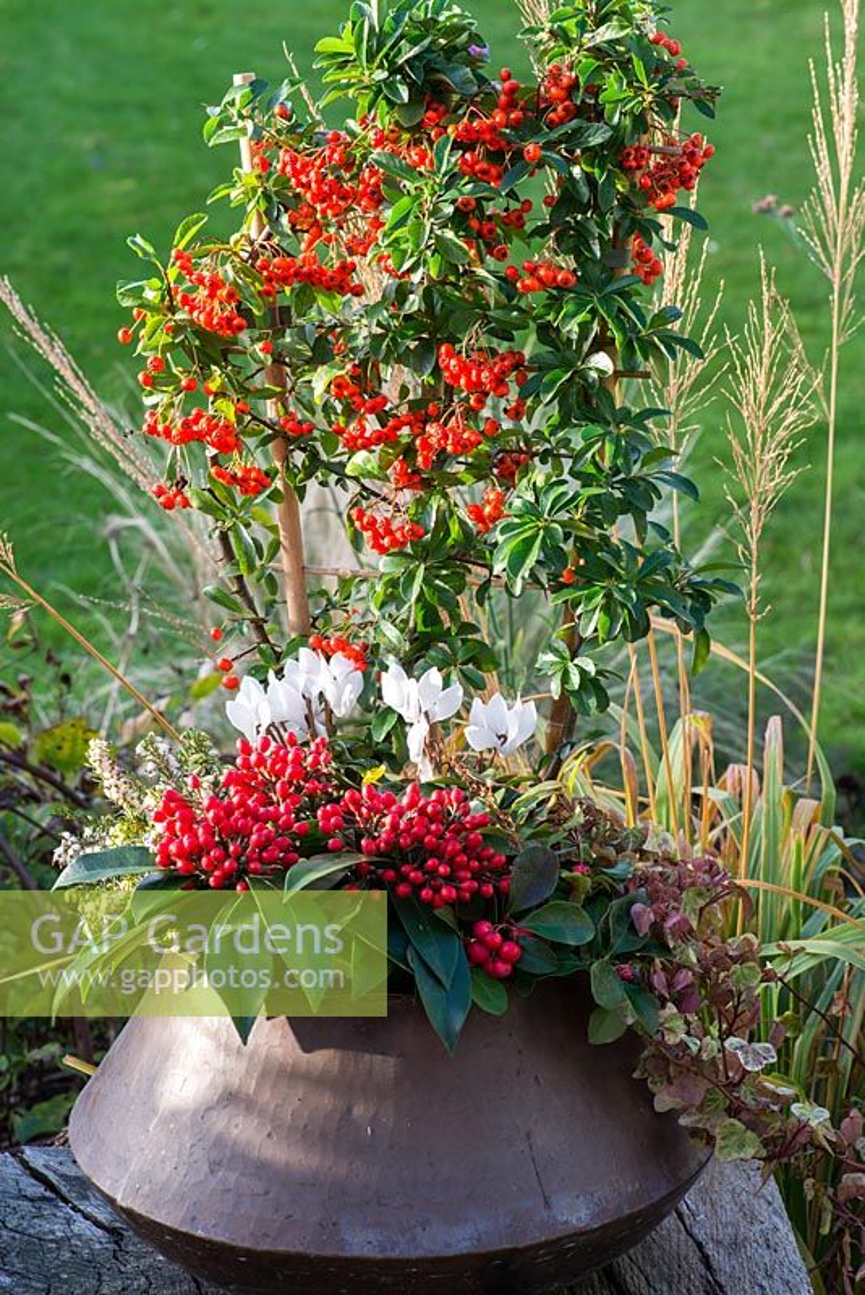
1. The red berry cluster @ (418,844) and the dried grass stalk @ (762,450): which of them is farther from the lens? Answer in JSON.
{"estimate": "dried grass stalk"}
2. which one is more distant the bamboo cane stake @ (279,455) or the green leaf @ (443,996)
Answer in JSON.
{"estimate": "bamboo cane stake"}
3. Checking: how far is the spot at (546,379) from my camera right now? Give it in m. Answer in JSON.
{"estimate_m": 1.57}
